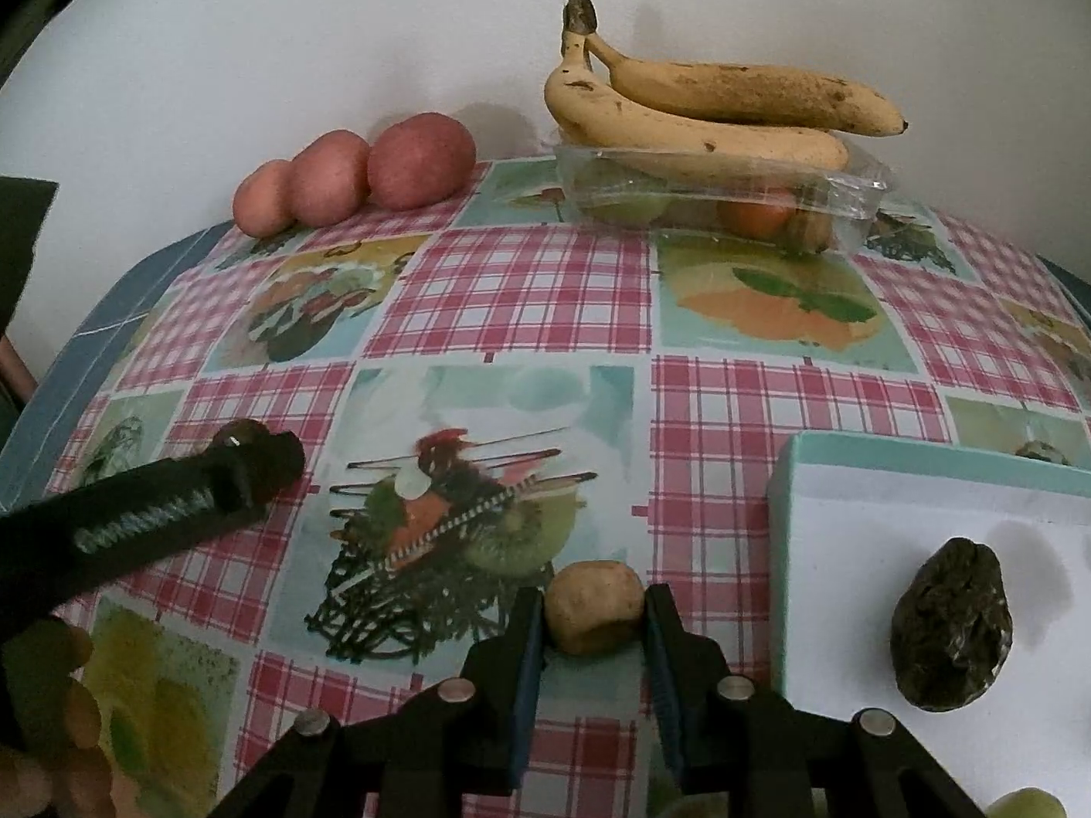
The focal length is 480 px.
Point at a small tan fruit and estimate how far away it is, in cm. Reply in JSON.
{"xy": [593, 604], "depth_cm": 10.7}
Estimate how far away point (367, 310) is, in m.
0.208
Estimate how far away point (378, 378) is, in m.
0.180
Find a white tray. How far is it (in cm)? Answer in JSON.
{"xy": [977, 490], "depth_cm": 12.6}
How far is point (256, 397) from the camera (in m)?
0.184
